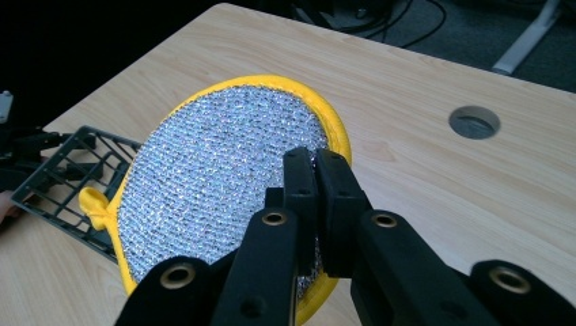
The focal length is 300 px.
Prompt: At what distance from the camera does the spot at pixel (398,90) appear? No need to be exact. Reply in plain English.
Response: I'd estimate 0.37 metres.

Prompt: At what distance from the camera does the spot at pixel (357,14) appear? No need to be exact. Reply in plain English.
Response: I'd estimate 1.58 metres.

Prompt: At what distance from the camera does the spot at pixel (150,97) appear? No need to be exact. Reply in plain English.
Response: I'd estimate 0.48 metres.

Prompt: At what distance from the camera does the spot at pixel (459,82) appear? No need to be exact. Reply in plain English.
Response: I'd estimate 0.36 metres.

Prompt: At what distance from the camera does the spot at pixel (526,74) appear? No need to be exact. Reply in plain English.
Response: I'd estimate 1.15 metres.

